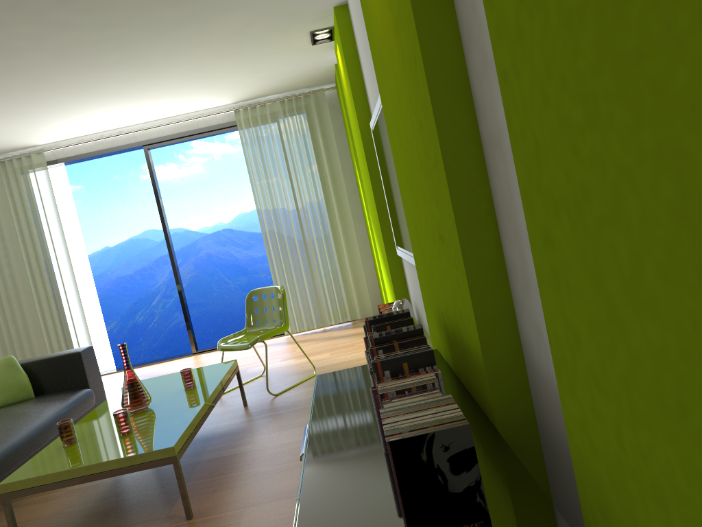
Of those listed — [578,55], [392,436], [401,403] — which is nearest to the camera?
[578,55]

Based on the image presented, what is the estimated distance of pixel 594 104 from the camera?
24.3 inches

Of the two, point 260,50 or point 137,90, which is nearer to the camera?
point 260,50

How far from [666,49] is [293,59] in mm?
5229

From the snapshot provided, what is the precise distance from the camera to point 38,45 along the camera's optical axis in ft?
12.5

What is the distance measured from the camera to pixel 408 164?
2.12 meters

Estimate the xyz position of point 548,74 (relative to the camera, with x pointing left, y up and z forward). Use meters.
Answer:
(-0.23, 0.22, 0.72)

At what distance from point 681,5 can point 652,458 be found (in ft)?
1.52

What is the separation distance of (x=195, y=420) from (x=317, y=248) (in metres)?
3.80

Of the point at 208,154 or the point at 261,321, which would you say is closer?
the point at 261,321

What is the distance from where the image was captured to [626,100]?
551 mm

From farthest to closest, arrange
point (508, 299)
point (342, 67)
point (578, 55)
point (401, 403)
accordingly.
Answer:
point (342, 67) > point (508, 299) > point (401, 403) > point (578, 55)

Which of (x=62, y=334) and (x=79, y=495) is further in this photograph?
(x=62, y=334)

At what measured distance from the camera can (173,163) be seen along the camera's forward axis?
12.8 m

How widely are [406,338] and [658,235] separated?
131cm

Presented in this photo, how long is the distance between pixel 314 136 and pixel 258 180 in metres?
0.78

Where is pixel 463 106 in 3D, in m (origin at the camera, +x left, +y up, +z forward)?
(-0.27, 0.38, 1.48)

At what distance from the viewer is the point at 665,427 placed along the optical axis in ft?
2.02

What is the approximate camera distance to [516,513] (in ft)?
3.71

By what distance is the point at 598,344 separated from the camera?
74 cm

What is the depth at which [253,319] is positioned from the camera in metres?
5.04

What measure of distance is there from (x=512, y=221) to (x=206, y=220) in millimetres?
12095

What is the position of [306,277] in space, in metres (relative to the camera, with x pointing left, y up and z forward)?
(0.50, -0.16, 6.76)
